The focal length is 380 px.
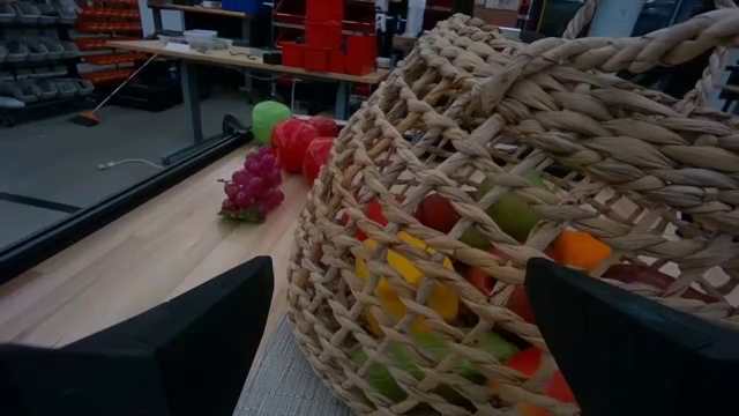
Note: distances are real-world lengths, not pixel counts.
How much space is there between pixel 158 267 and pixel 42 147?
3.312m

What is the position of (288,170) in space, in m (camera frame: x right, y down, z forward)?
(-0.129, -0.062, 0.570)

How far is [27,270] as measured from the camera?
1.076 ft

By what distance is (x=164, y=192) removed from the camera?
48.6 cm

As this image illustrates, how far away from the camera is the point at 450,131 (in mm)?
150

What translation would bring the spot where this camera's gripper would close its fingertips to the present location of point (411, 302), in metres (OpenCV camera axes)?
(0.006, 0.018, 0.043)

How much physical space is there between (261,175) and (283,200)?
48mm

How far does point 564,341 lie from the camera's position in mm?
90

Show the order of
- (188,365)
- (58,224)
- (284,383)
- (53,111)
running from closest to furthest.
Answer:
(188,365)
(284,383)
(58,224)
(53,111)

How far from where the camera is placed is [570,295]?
8.7cm

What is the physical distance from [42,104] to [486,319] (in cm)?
440.8

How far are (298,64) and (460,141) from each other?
2.046 metres

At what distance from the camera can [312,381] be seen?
0.825ft

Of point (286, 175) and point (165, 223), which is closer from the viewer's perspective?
point (165, 223)

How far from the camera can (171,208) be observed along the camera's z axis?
45.0 centimetres

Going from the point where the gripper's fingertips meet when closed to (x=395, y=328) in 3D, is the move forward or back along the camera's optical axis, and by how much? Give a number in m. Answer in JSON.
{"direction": "forward", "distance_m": 0.052}

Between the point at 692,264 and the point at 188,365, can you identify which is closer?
the point at 188,365

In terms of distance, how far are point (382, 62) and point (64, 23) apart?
3.079m

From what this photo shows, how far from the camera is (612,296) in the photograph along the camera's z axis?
79 mm

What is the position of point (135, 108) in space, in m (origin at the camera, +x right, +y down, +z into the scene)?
(-2.435, -1.062, 3.806)

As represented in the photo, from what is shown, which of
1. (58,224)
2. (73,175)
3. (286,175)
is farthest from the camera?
(73,175)

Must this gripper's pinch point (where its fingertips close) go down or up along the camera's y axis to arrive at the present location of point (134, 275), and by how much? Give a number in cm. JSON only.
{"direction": "down", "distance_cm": 3.9}

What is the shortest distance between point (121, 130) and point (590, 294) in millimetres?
3937

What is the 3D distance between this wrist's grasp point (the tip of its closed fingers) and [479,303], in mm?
42

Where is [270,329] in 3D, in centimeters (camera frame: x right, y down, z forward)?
(-7.9, 9.2, 29.0)

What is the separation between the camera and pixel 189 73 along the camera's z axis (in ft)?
9.205
